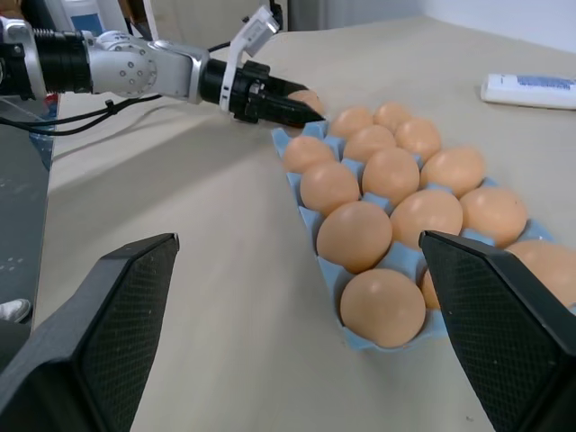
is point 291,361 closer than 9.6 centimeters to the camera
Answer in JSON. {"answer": false}
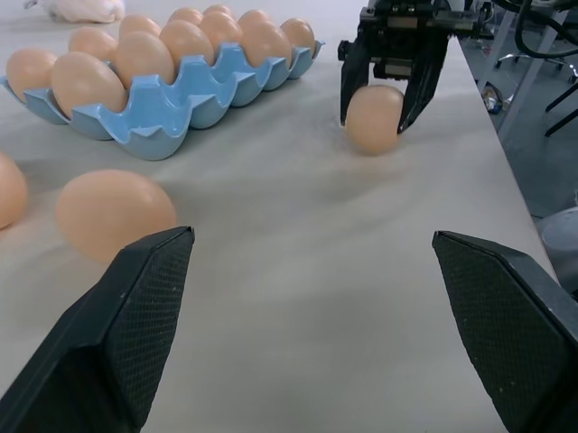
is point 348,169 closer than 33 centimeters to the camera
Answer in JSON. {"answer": true}
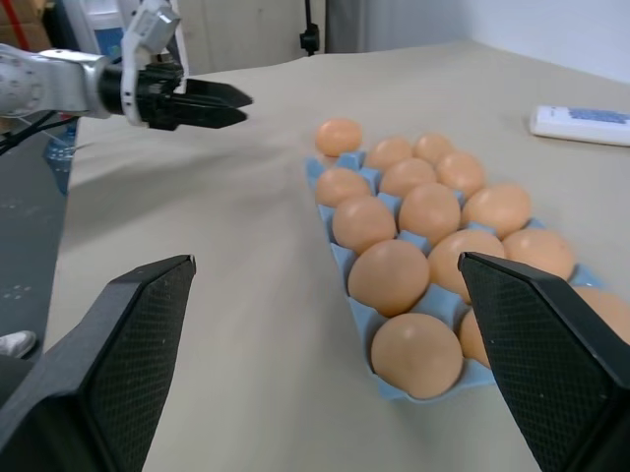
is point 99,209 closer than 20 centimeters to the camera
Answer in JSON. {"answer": false}
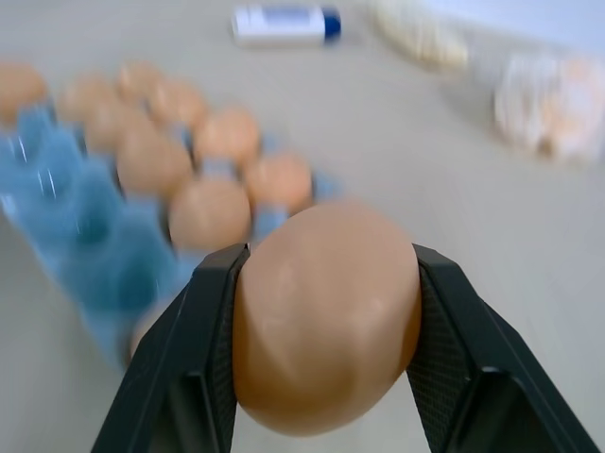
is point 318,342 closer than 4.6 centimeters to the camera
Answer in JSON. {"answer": false}
